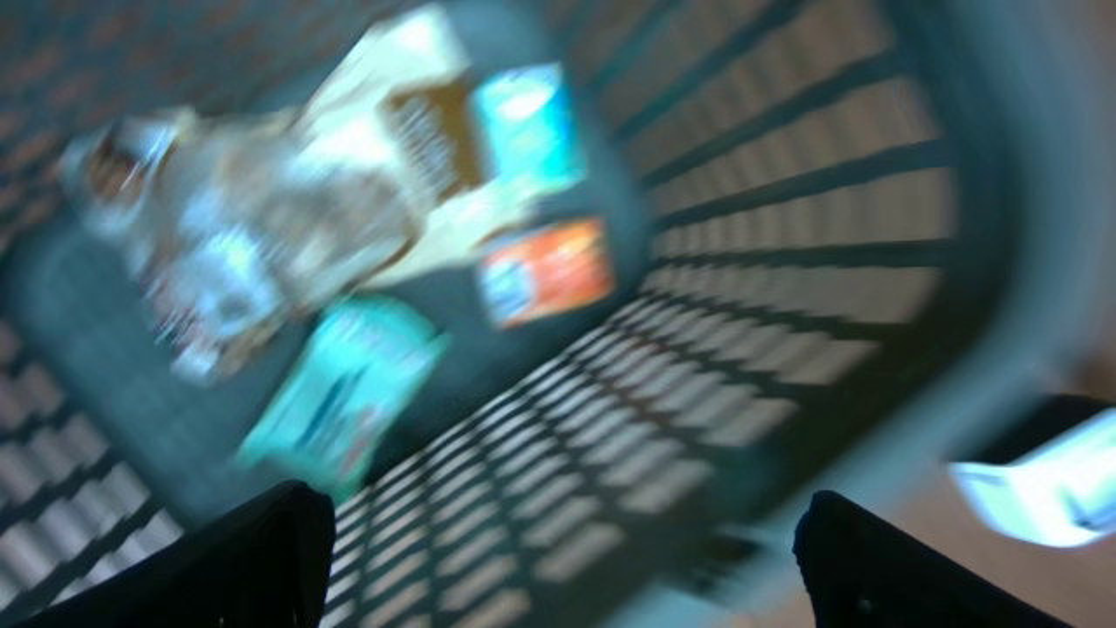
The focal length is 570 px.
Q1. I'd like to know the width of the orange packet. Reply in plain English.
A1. Somewhere near 5.3cm.

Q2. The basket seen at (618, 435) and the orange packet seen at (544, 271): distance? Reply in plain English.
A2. Around 15.3cm.

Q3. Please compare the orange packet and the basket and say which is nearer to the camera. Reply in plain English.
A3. The basket.

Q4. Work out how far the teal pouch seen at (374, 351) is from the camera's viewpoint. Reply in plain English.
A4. Depth: 33.7cm.

